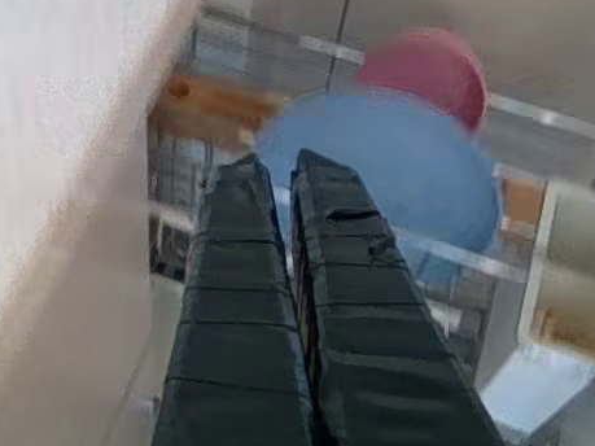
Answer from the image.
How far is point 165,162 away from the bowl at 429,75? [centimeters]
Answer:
23.8 centimeters
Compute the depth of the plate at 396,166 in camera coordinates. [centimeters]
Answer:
64.2 centimeters
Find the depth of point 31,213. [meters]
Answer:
0.282 meters
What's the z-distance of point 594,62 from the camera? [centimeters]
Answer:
84.0 centimeters
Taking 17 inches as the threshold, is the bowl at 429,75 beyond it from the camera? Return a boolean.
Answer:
true
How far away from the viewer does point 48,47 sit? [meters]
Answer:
0.323 meters
